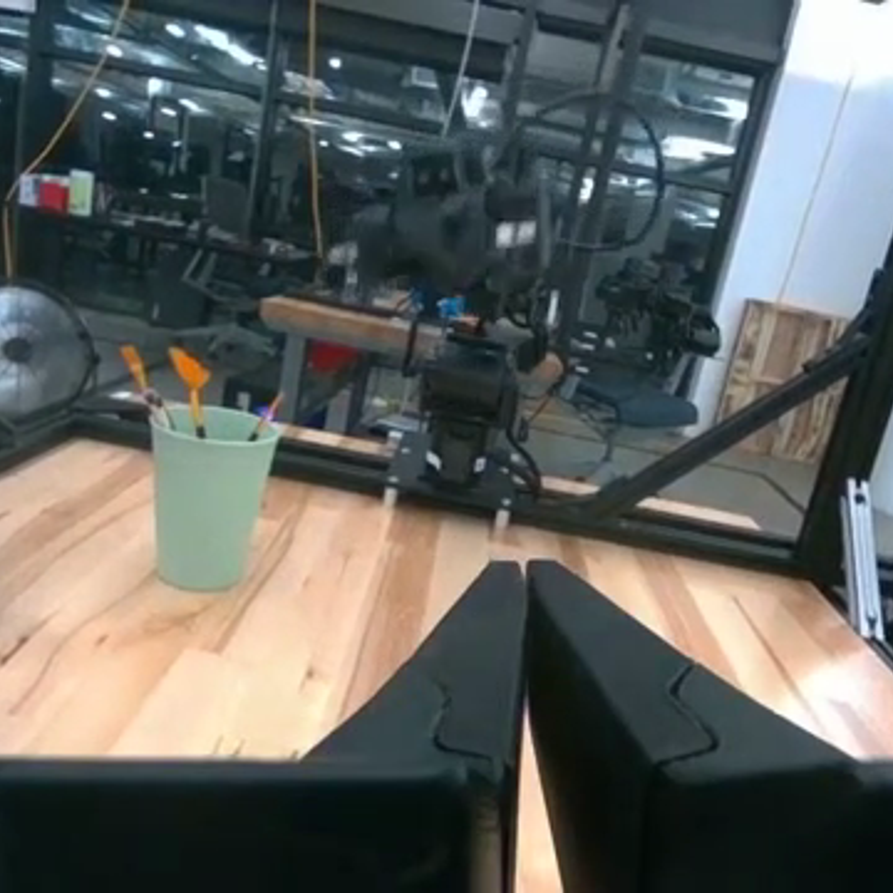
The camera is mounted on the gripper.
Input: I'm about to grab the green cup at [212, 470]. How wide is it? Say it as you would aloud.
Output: Seven centimetres
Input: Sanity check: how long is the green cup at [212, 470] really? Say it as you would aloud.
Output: Twelve centimetres
